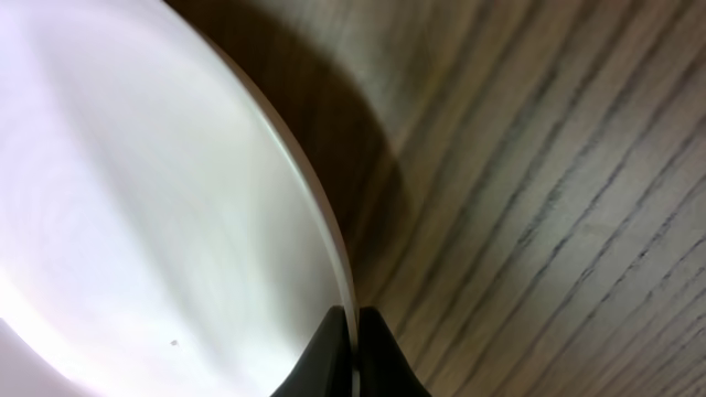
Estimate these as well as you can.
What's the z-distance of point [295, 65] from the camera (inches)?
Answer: approximately 4.0 inches
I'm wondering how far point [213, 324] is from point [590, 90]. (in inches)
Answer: approximately 5.4 inches
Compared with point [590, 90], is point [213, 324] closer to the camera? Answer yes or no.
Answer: no
